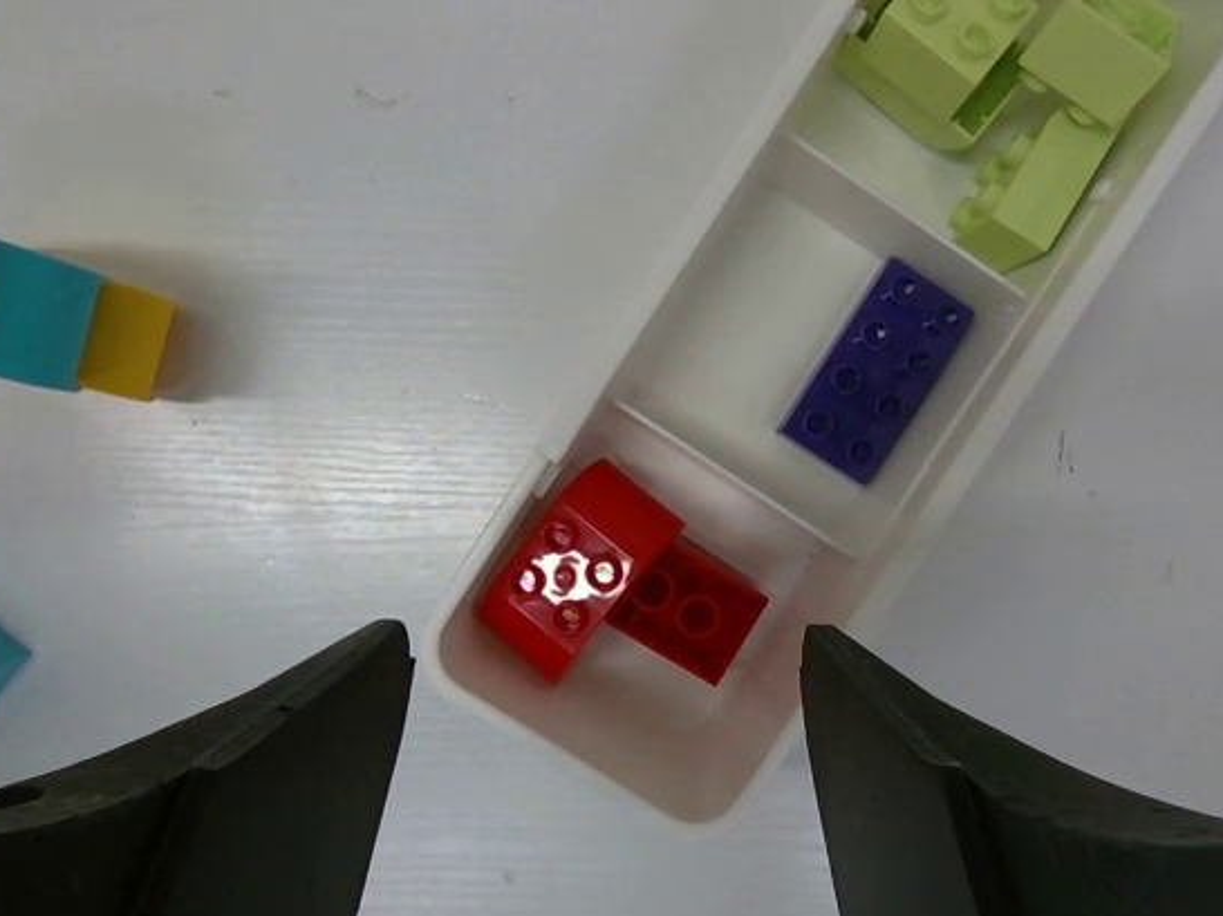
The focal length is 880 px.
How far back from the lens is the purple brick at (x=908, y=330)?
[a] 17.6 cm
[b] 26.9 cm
b
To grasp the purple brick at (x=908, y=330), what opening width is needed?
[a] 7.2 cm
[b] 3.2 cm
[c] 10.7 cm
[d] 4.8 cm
b
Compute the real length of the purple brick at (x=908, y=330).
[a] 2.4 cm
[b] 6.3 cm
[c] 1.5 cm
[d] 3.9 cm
b
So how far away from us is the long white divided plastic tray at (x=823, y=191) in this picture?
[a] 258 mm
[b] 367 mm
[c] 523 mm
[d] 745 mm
a
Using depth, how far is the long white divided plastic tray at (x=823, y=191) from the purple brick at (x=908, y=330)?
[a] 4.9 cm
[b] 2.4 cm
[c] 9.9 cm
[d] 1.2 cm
a
